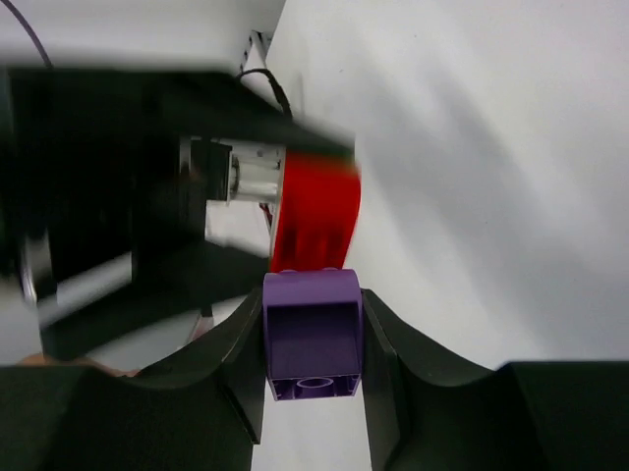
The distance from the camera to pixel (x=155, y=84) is 0.141 metres.
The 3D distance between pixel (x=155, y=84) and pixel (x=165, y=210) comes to 0.066 metres.
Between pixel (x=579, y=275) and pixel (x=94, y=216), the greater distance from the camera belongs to pixel (x=579, y=275).
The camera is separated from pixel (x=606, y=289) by 0.213 metres.
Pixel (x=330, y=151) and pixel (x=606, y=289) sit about 0.177 metres from each other.
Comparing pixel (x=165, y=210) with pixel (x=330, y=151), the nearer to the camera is pixel (x=330, y=151).
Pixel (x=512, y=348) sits 0.261 metres from the camera.
